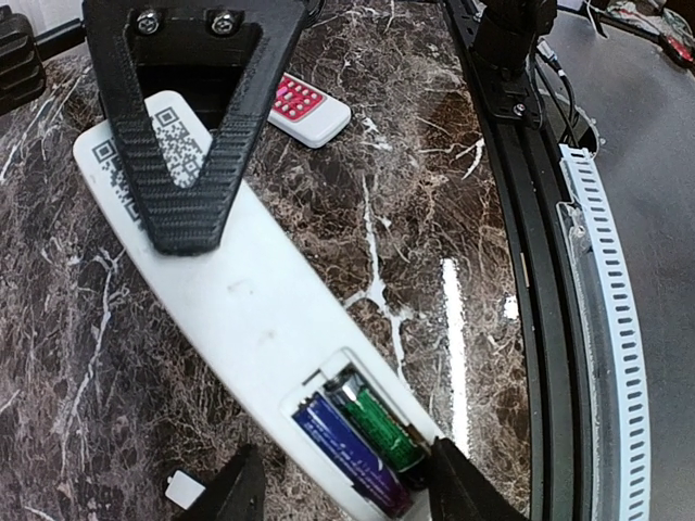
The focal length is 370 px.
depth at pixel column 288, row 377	8.5 centimeters
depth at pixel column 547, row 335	25.5 centimeters
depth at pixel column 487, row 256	28.0 centimeters
